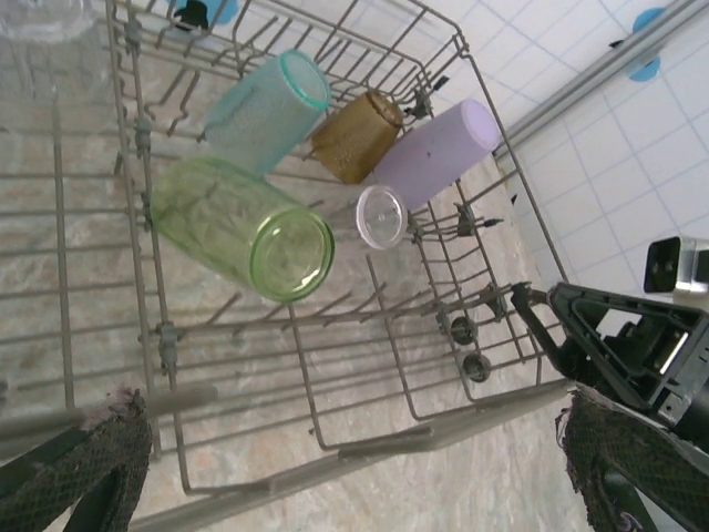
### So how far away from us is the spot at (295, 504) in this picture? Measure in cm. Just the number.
34.8

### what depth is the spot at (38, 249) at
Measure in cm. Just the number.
31.6

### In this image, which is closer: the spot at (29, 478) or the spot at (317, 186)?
spot at (29, 478)

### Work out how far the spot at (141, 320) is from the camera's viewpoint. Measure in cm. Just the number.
32.1

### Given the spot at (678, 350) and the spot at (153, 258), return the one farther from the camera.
spot at (153, 258)

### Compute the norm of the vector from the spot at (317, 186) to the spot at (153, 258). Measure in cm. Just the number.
21.5

